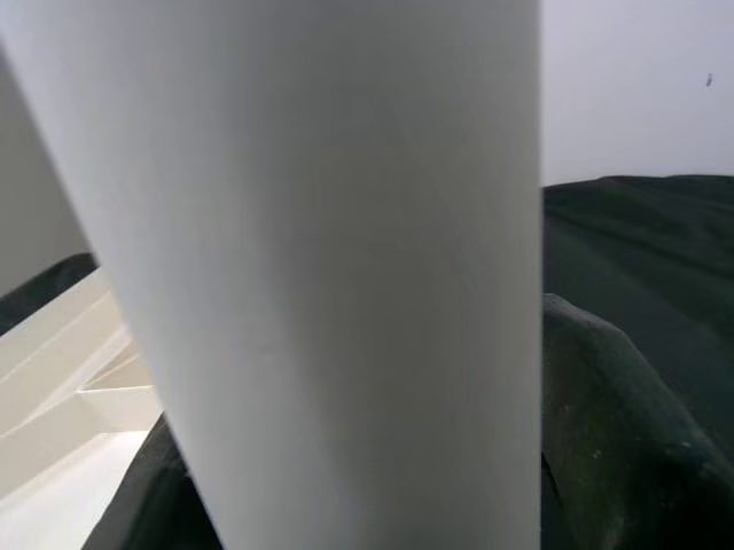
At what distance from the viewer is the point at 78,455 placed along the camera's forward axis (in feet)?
0.917

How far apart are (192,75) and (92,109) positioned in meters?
0.012

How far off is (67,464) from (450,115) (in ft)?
1.054

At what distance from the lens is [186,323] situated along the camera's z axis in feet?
0.186

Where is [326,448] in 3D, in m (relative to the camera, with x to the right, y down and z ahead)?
(-0.005, 0.024, 0.061)

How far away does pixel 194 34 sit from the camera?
0.044 m

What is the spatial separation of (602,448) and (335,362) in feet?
0.126

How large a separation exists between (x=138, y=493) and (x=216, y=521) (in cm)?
1.2

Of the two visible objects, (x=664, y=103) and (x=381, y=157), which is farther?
(x=664, y=103)

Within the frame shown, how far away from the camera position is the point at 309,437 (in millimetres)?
60

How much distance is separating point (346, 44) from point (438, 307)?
1.22 inches

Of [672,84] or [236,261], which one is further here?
[672,84]

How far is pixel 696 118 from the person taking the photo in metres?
0.450

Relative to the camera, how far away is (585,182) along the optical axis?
1.654 feet

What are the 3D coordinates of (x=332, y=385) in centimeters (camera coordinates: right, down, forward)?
(-0.4, 1.4, 5.7)

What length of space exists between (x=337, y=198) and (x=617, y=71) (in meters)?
0.505

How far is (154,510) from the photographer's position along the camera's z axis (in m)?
0.058

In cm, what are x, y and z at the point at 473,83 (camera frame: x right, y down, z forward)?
(1.2, -2.0, 5.0)

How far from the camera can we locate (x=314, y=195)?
0.165 ft

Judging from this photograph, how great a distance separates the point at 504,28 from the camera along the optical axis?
0.049 meters

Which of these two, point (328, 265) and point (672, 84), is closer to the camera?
point (328, 265)
